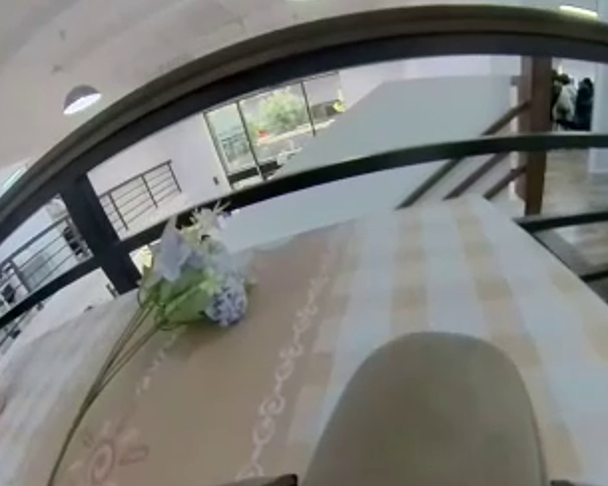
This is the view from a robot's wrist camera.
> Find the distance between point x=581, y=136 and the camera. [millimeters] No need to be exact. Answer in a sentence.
The image puts point x=581, y=136 at a depth of 439 mm.
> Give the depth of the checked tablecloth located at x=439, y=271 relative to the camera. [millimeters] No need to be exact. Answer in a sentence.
The distance between the lens and the checked tablecloth located at x=439, y=271 is 253 mm.
